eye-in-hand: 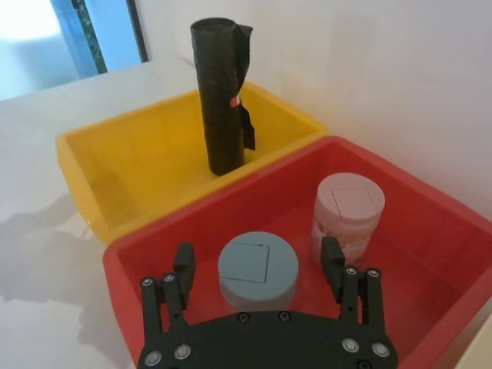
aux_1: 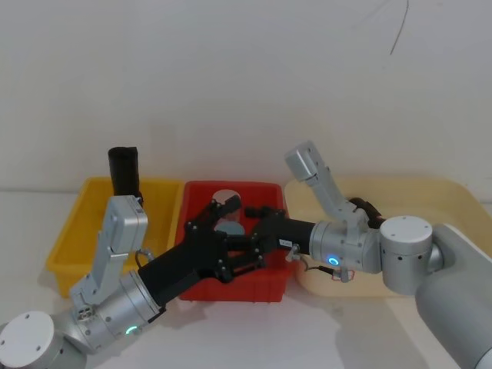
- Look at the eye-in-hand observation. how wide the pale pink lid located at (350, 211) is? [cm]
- 4.8 centimetres
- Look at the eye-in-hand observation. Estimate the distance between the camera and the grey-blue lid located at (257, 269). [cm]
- 17.9 centimetres
